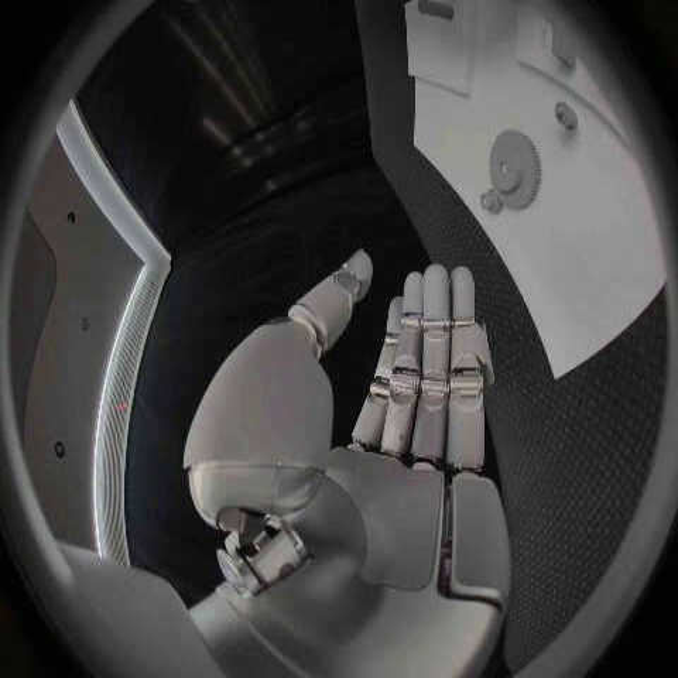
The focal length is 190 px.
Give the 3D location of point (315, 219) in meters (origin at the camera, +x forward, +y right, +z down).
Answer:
(0.996, -0.149, -0.544)

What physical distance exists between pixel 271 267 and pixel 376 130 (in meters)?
0.704

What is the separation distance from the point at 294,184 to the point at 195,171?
25.43 inches

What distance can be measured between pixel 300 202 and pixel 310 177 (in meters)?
0.156

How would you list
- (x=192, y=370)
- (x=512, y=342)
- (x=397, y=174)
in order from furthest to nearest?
1. (x=192, y=370)
2. (x=397, y=174)
3. (x=512, y=342)

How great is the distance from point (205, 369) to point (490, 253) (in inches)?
41.18

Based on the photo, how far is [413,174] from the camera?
0.334 meters

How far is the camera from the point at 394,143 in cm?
36.1

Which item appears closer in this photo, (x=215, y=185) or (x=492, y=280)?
(x=492, y=280)

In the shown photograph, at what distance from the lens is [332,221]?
0.969 m

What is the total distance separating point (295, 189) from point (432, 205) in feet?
3.633

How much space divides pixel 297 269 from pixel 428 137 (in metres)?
0.755

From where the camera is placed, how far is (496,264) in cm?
17.7

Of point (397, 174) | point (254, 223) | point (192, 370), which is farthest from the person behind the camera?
point (254, 223)

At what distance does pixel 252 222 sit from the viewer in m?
1.103

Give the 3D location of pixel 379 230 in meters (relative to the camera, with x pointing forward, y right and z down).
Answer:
(0.901, 0.191, -0.441)

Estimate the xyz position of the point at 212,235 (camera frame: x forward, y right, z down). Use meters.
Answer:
(1.161, -0.977, -0.629)

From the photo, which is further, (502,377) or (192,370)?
(192,370)

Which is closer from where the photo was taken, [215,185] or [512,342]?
[512,342]

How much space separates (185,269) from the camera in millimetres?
1094

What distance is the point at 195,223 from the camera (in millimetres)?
1058

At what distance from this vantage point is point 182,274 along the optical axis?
3.541 ft

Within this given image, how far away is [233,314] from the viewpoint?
86.0cm
